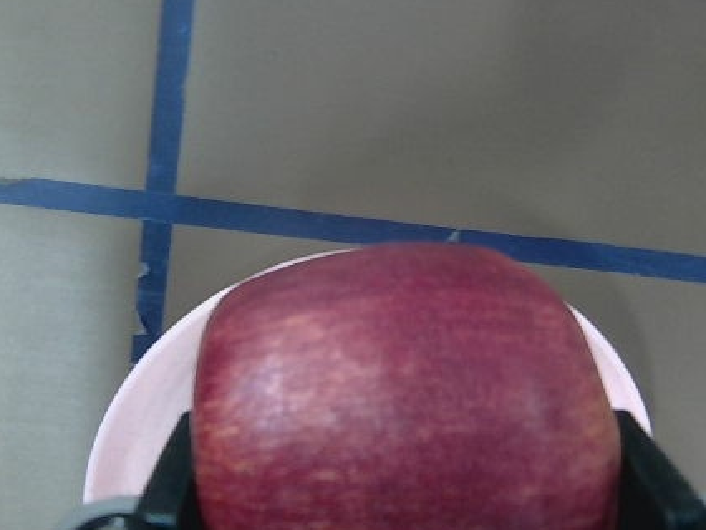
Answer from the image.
What's the camera's distance to the surface at <582, 471>? No need to be exact. Use a full sentence.
=> From where the picture was taken, the surface at <582, 471> is about 0.11 metres away.
What's the range from the camera to the surface at <459, 60>? No need to be exact. Use a full sentence.
=> From the lens, the surface at <459, 60> is about 0.25 metres away.
how far apart the surface at <459, 60> and the surface at <582, 471>
No need to be exact. Use a full sentence.
=> The surface at <582, 471> lies at a distance from the surface at <459, 60> of about 0.17 metres.
which one closer to camera, the surface at <623, 424> or the surface at <80, 161>? Use a full sentence.
=> Comparing the surface at <623, 424> and the surface at <80, 161>, the smaller distance from the camera belongs to the surface at <623, 424>.
Find which of the surface at <88, 414> and the surface at <388, 421> lies farther from the camera. Use a full sentence.
=> Of the surface at <88, 414> and the surface at <388, 421>, the one sitting further away is the surface at <88, 414>.
In the actual world, the surface at <80, 161> is how far from the surface at <623, 424>? No need to be exact. Use a full sentence.
=> The surface at <80, 161> and the surface at <623, 424> are 0.19 metres apart.
Length of the straight line joining the surface at <365, 176> and the surface at <388, 421>? No need to be exact. Use a full sentence.
=> The distance from the surface at <365, 176> to the surface at <388, 421> is 0.16 metres.
